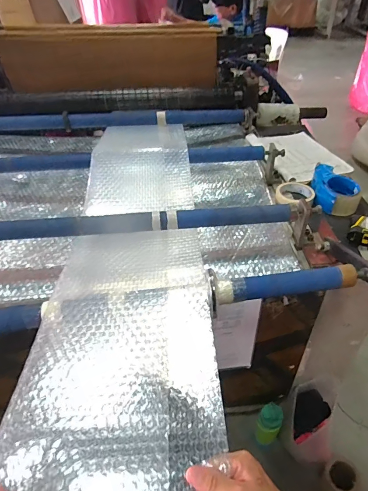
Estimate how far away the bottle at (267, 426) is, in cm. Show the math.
Opposite edges: (274, 403), (262, 445)
Actual size ≈ 13.5 cm
Apparent size = sqrt((274 - 262)^2 + (445 - 403)^2) = 44 px
Focal length ≈ 340 px
Depth = focal length * actual size / apparent size = 340 * 13.5 / 44 = 104.3 cm
